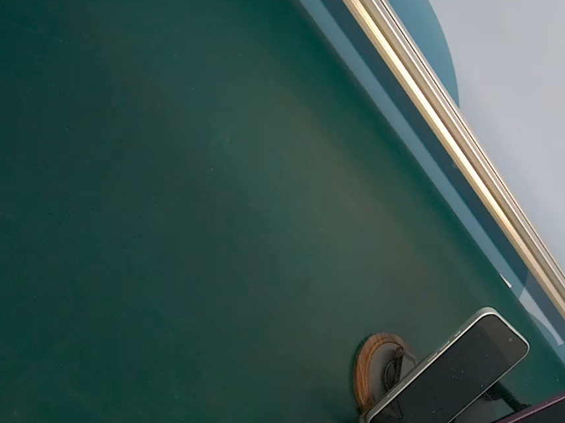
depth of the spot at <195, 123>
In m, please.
0.389
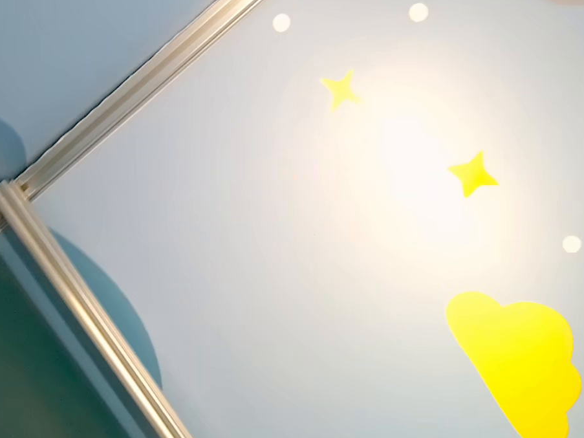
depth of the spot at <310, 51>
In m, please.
0.582
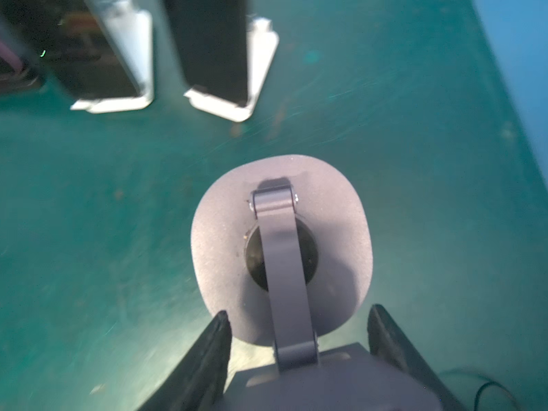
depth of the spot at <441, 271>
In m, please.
0.236
